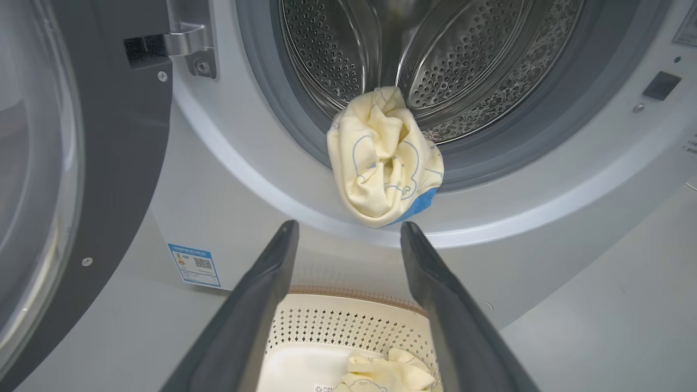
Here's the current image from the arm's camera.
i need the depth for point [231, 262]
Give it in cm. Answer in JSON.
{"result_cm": 39.2}
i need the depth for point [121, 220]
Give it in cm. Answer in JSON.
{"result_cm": 19.9}
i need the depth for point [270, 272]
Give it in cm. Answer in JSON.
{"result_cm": 8.3}
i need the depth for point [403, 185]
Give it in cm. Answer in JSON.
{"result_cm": 25.4}
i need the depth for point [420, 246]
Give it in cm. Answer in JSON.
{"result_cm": 8.8}
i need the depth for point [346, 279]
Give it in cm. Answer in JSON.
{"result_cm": 39.1}
